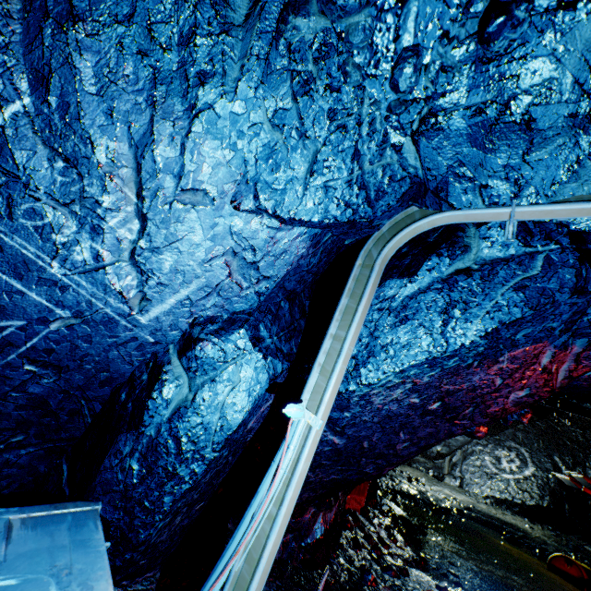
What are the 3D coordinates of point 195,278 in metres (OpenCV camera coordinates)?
(-0.72, -0.12, 2.14)

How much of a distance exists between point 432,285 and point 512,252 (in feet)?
1.87

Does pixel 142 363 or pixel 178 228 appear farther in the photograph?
pixel 142 363

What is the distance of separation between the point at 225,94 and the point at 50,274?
4.81 ft

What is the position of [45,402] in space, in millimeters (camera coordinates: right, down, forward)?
(-1847, 789, 2186)

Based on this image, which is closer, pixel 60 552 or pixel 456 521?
pixel 60 552

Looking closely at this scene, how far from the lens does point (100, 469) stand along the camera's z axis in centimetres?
223

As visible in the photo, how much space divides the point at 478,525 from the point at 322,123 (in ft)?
43.7

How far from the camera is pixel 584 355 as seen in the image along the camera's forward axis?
243cm

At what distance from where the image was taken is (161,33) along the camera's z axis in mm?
1410

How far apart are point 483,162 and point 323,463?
3.02 meters

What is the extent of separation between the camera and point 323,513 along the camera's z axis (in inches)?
155

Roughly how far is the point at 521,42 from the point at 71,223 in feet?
8.17

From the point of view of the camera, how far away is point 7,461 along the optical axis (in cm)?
234

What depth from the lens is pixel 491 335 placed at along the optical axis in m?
2.07

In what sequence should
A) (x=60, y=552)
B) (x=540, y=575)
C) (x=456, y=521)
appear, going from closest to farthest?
(x=60, y=552), (x=540, y=575), (x=456, y=521)

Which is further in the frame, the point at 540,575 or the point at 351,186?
the point at 540,575

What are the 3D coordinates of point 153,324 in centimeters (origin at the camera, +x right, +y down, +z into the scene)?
(-105, 22, 219)

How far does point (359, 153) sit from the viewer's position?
6.25 feet

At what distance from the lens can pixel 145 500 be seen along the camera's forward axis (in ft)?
7.26

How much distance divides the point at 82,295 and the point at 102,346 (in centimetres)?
44

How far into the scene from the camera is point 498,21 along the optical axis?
1.31 metres

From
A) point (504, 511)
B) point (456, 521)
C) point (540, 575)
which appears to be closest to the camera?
point (540, 575)
